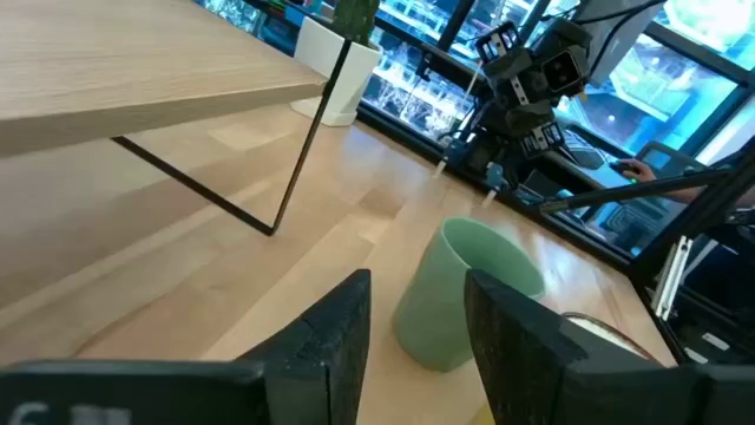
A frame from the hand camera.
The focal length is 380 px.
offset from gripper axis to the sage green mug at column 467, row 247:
right: 6.5 cm, down: 8.4 cm
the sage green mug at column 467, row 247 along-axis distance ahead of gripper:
20.8 cm
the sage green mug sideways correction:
right: 6.5 cm
